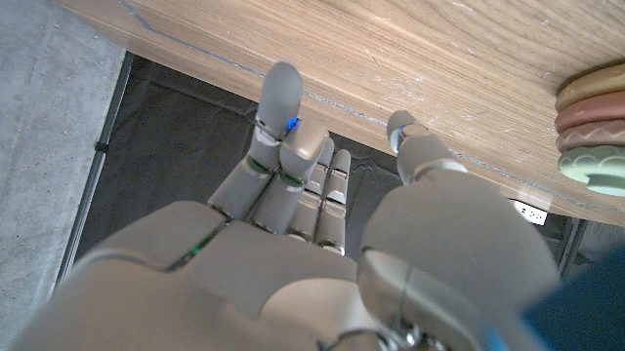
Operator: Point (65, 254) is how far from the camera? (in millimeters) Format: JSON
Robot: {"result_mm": 649}
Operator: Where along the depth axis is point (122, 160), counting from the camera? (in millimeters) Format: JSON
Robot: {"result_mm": 648}
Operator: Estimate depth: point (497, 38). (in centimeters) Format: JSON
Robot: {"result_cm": 17.2}
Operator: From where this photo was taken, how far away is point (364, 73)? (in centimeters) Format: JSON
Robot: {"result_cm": 29.1}
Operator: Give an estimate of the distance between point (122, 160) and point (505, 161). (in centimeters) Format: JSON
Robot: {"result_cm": 97.2}
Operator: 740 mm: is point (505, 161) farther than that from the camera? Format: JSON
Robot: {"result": false}
